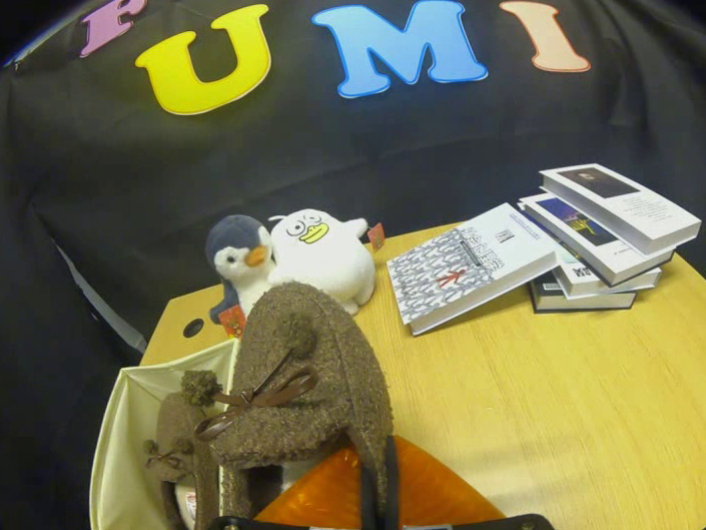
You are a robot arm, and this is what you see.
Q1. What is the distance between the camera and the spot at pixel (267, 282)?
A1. 45.1 cm

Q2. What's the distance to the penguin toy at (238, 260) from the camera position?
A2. 42.1 cm

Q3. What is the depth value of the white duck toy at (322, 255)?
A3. 45.8 cm

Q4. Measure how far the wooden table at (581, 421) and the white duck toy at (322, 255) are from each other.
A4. 42.1 cm

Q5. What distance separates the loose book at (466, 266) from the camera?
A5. 44.9 cm

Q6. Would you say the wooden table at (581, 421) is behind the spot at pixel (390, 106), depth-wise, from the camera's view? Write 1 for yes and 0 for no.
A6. 0

